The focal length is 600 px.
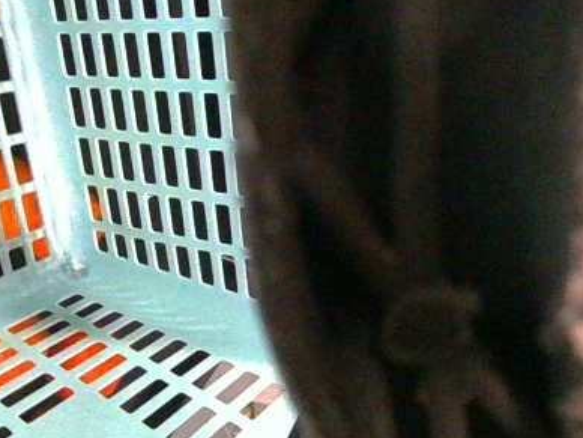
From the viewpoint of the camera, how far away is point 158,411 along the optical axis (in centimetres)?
26.4

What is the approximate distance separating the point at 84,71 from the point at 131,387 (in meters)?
0.156

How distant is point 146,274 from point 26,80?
0.119m

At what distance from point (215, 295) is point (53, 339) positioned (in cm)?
8.4

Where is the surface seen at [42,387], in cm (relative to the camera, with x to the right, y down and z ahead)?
(-11.3, 7.6, 27.8)

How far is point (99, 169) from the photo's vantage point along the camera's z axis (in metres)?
0.325

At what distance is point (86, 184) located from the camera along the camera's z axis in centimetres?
33.4

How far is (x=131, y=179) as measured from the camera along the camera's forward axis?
13.02 inches

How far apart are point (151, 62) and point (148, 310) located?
128 mm

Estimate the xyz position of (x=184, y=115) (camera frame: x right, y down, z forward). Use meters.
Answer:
(-0.051, -0.049, 0.286)

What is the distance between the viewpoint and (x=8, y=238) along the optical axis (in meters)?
0.328

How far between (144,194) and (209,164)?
0.047 meters

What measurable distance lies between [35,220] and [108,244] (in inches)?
1.64

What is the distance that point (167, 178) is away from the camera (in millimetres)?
305

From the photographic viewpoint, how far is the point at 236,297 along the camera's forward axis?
30.7cm

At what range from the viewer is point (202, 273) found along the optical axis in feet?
1.037

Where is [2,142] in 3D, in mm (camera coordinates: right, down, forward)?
(-147, -39, 311)

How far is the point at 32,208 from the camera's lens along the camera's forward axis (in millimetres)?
335
